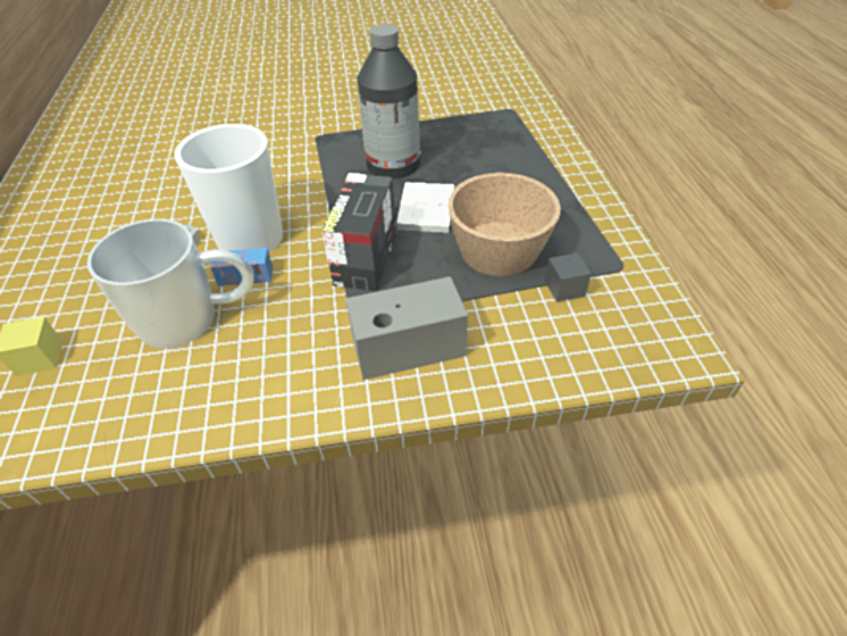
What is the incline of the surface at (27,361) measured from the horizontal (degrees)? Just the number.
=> 90
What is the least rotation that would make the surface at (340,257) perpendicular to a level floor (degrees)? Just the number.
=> 0
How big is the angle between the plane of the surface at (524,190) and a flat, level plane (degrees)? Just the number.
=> 79
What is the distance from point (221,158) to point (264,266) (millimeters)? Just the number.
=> 127
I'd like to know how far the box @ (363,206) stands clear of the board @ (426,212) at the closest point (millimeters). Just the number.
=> 6
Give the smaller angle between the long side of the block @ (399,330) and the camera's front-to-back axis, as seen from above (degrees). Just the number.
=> 76
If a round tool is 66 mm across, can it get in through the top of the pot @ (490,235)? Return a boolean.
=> true
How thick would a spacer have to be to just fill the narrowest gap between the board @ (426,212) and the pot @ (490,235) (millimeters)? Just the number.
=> 17
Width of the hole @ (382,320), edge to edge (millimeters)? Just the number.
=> 16
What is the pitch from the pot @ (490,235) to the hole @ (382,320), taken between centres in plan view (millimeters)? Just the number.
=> 179
